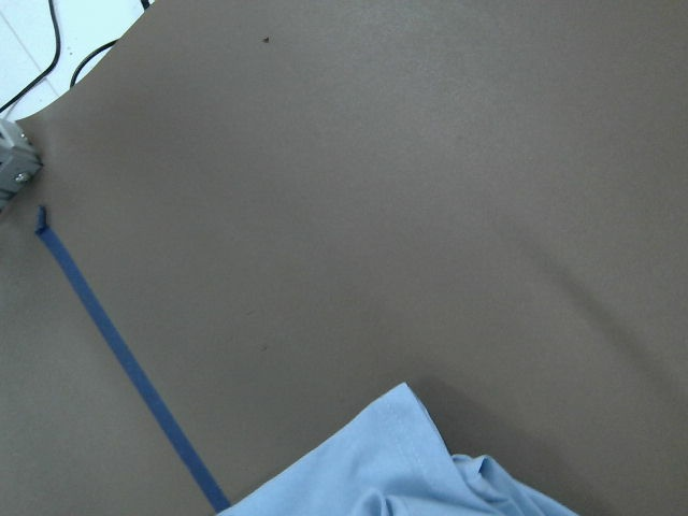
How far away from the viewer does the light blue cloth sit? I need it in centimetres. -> 24.4 centimeters.
